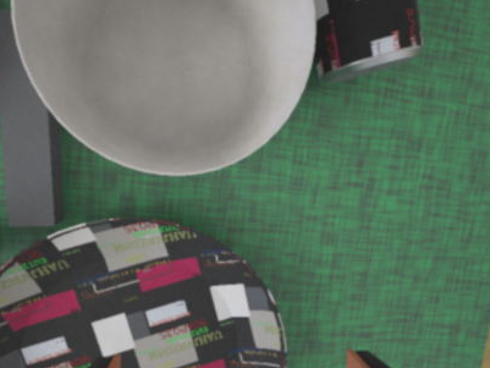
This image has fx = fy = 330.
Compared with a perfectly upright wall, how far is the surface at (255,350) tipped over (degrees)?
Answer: 57
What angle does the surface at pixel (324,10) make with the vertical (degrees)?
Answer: 18
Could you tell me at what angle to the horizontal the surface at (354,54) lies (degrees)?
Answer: 45
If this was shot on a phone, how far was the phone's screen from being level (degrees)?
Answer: 15
